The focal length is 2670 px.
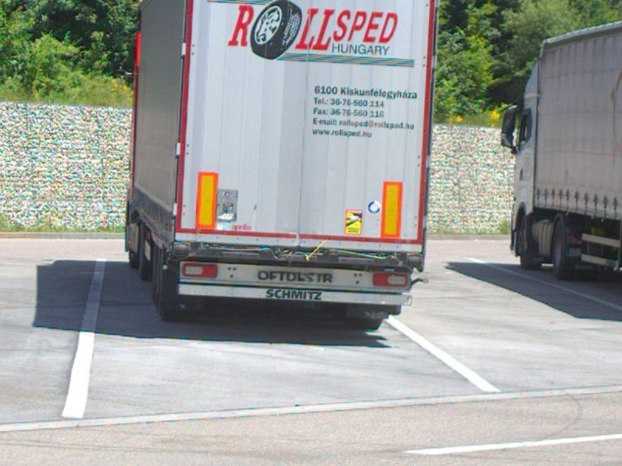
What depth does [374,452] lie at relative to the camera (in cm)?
1660

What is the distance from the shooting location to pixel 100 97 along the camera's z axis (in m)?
57.1

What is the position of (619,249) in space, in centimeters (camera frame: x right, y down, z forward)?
(490, 26, 4293)

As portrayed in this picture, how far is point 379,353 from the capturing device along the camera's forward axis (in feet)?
87.2

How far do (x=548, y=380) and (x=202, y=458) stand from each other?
8705 mm

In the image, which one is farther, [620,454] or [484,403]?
[484,403]

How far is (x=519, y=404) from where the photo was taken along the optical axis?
21.5m

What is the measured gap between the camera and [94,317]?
2922 cm

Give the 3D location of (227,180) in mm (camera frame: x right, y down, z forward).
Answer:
(-831, -518, 26720)

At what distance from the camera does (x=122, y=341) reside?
2627cm

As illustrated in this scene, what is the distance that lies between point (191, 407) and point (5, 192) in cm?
3356

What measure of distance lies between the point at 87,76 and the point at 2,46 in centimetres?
232

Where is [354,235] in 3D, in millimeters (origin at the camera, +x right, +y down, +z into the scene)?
(436, 22, 26735)

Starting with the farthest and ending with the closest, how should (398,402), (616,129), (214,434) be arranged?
(616,129) > (398,402) > (214,434)

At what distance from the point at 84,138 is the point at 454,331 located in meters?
26.3

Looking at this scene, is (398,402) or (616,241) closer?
(398,402)

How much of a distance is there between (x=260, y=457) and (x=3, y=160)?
123ft

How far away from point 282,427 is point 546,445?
7.03ft

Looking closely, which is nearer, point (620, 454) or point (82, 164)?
point (620, 454)

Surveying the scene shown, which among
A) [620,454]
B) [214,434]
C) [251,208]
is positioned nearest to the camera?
[620,454]

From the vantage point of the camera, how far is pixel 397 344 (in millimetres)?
27142

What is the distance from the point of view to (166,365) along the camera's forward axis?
2359cm

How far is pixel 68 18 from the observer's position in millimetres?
59126
